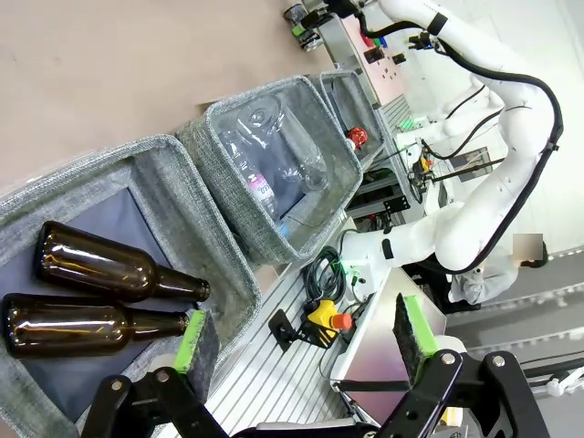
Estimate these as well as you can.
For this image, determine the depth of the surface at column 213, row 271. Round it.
38 centimetres
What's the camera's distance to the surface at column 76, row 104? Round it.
30 centimetres
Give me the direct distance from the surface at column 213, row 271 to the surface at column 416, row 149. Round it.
181 centimetres
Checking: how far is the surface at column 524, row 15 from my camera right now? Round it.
203 centimetres
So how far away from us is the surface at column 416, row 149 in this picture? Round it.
189 centimetres
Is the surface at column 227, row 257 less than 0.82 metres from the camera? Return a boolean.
true
